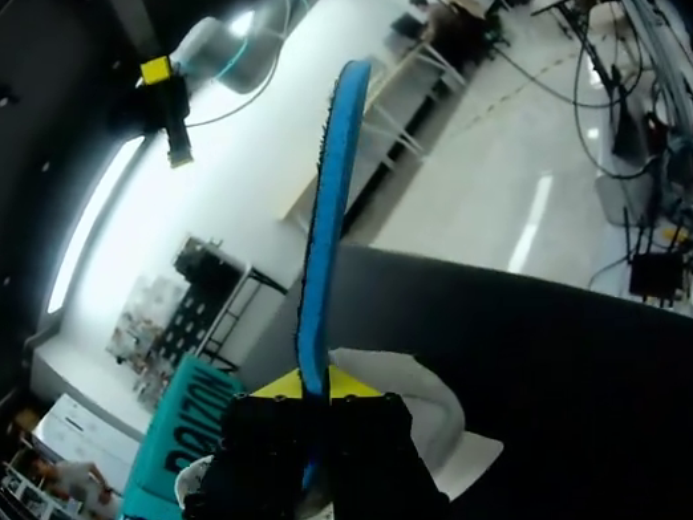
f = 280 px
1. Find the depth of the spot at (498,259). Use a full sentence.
From where the picture was taken, the spot at (498,259) is about 120 centimetres away.
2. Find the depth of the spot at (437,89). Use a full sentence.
From where the picture was taken, the spot at (437,89) is about 327 centimetres away.
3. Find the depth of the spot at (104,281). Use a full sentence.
From where the picture was taken, the spot at (104,281) is about 231 centimetres away.
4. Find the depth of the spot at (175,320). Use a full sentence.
From where the picture was taken, the spot at (175,320) is about 227 centimetres away.
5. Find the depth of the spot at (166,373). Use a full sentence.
From where the picture was taken, the spot at (166,373) is about 245 centimetres away.
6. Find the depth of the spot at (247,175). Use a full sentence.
From where the picture was taken, the spot at (247,175) is about 270 centimetres away.
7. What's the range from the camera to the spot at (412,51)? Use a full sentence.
The spot at (412,51) sits 281 centimetres from the camera.
